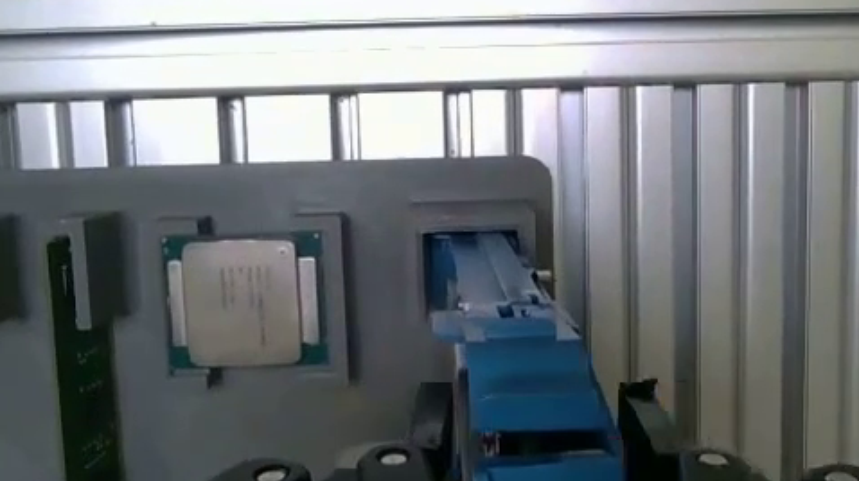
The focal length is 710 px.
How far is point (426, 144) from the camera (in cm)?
24.6
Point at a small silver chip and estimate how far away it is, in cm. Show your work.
Pixel: (239, 284)
Edge pixels: (238, 241), (244, 365)
Apparent size = √((244 - 238)² + (365 - 241)²) = 124 px
Physical size ≈ 4.2 cm
Distance = focal length × physical size / apparent size = 710 × 4.2 / 124 = 24.0 cm
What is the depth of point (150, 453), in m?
0.25
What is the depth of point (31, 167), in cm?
24.4
